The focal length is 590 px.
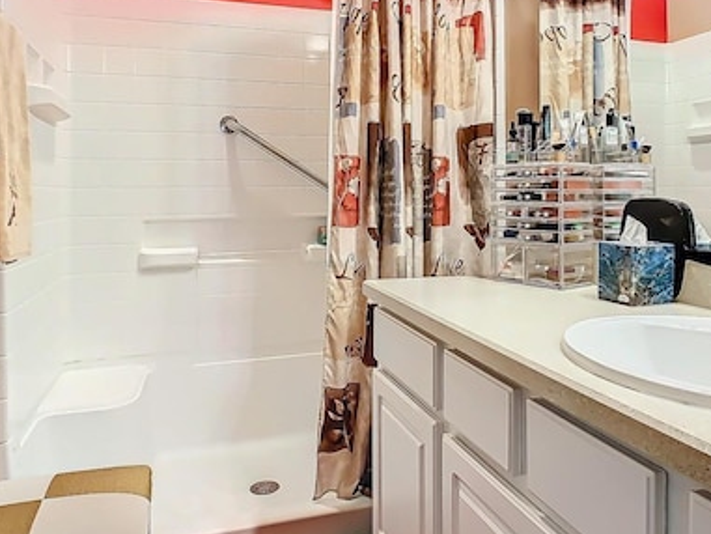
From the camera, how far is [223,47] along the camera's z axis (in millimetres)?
2478

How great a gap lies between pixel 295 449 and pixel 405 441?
1.20m

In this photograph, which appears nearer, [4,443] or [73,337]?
[4,443]

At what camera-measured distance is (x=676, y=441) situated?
0.62 m

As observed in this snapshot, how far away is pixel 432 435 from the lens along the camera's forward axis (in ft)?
4.33

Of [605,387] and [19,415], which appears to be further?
[19,415]

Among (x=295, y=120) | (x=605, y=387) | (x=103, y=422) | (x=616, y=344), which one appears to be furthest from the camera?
(x=295, y=120)

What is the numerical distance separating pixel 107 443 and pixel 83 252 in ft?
2.48

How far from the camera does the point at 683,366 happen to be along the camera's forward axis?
1.03m

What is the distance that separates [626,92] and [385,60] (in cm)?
73

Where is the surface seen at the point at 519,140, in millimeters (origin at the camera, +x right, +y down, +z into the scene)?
(493, -379, 1709)

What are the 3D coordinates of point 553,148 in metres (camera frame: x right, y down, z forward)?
(0.55, -0.33, 1.59)

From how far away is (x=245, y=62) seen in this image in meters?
2.51

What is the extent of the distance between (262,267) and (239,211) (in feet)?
0.87

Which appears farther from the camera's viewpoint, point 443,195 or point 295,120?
point 295,120

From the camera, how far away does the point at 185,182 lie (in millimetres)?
2518

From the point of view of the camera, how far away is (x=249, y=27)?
2.50 metres

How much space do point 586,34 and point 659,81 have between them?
0.33 meters

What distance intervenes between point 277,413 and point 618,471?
6.74 feet

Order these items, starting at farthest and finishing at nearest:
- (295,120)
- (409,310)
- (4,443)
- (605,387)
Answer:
(295,120) > (4,443) > (409,310) > (605,387)

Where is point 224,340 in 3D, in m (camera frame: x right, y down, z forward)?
(-0.56, 0.31, 2.60)

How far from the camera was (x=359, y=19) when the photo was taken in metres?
1.78

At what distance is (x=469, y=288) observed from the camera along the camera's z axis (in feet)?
5.25
